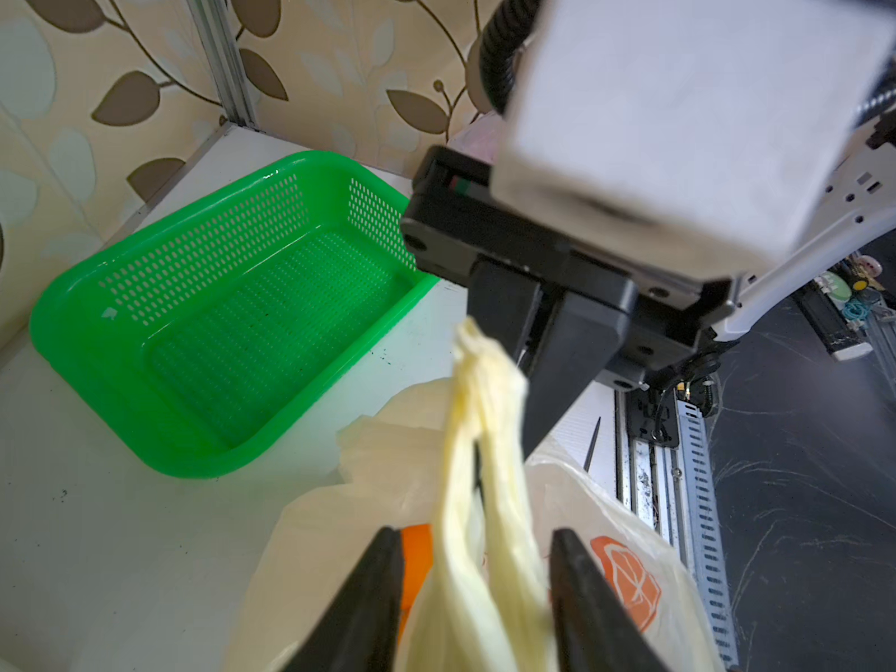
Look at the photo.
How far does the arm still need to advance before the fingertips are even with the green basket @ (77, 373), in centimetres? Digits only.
21.9
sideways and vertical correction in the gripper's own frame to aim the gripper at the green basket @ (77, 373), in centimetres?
left 35.6, down 9.0
